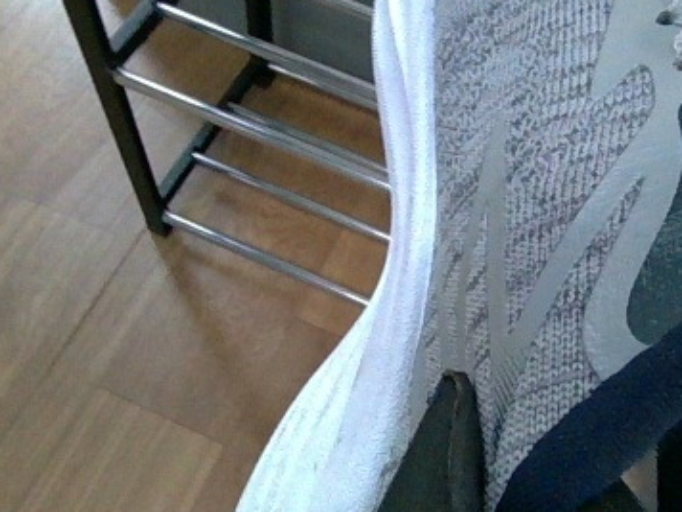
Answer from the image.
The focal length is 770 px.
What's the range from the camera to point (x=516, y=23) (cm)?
12.4 centimetres

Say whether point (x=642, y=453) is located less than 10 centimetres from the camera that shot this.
Yep

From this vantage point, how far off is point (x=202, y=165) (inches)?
28.3 inches

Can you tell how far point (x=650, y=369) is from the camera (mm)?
70 millimetres

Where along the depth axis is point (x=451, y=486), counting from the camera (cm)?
7.1 centimetres

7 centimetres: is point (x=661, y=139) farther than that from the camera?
Yep

